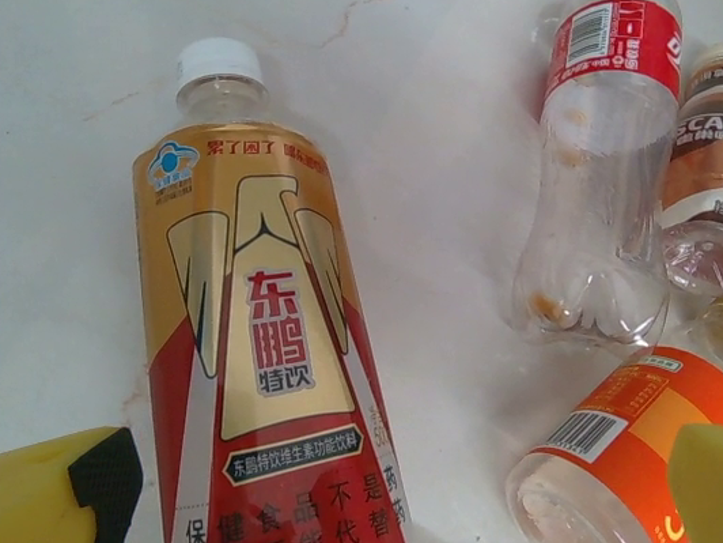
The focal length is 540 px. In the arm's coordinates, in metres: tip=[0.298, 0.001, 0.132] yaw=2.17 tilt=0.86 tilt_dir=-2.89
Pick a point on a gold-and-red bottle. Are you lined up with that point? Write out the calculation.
Gold-and-red bottle: at (264, 379)
Spot straight below the gripper: (330, 450)
Error right in the image: about -0.018 m
Error up in the image: about 0.017 m
Image right, in the arm's axes = (cos(yaw), sin(yaw)) = (cos(2.17), sin(2.17)) = (-0.564, 0.826)
Image up, in the arm's axes = (-sin(yaw), cos(yaw)) = (-0.826, -0.564)
Move = error right * image right + error up * image up = -0.018 * (-0.564, 0.826) + 0.017 * (-0.826, -0.564) = (-0.004, -0.024) m
Goal = tip + move = (0.298, 0.001) + (-0.004, -0.024) = (0.294, -0.023) m
Length of the move = sqrt((-0.004)^2 + (-0.024)^2) = 0.024 m
Lined up (within 0.02 m)? 0.024 >= 0.02, so no
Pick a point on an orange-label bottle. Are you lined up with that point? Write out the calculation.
Orange-label bottle: at (638, 451)
Spot straight below the gripper: (330, 450)
Error right in the image: about 0.108 m
Error up in the image: about -0.001 m
Image right, in the arm's axes = (cos(yaw), sin(yaw)) = (cos(2.17), sin(2.17)) = (-0.564, 0.826)
Image up, in the arm's axes = (-sin(yaw), cos(yaw)) = (-0.826, -0.564)
Move = error right * image right + error up * image up = 0.108 * (-0.564, 0.826) + (-0.001) * (-0.826, -0.564) = (-0.060, 0.090) m
Goal = tip + move = (0.298, 0.001) + (-0.060, 0.090) = (0.238, 0.091) m
Length of the move = sqrt((-0.060)^2 + 0.090^2) = 0.108 m
Lined up (within 0.02 m)? 0.108 >= 0.02, so no
